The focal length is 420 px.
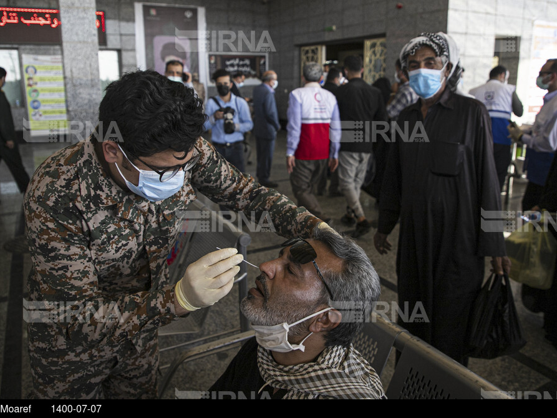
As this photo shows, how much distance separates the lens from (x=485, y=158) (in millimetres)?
2229

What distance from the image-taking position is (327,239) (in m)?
1.52

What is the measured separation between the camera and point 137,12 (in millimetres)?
12751

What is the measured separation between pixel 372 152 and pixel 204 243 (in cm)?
390

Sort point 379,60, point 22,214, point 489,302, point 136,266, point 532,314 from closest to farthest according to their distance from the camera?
point 136,266
point 489,302
point 532,314
point 22,214
point 379,60

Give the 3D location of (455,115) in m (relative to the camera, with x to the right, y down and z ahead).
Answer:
(0.96, -0.50, 2.29)

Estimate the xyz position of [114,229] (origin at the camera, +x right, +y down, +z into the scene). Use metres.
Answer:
(-0.62, 0.08, 1.58)

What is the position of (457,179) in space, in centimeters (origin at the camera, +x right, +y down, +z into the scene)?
(96, -16, 228)

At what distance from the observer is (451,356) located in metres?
2.37

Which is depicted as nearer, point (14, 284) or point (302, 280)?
point (302, 280)

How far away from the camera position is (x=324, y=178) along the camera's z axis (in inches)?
278

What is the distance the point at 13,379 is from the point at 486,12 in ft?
31.0

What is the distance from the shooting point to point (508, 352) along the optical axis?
87.0 inches

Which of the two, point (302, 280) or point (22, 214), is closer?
point (302, 280)

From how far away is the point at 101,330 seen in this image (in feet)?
4.43

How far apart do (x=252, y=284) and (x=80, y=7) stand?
3706 millimetres

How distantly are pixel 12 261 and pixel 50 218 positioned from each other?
11.9 ft

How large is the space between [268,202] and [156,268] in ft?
1.86

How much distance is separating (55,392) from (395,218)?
2.03m

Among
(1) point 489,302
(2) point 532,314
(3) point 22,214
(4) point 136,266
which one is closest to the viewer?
(4) point 136,266

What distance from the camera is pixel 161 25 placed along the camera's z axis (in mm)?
13181

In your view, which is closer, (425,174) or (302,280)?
(302,280)

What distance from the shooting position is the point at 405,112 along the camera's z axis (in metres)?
2.57
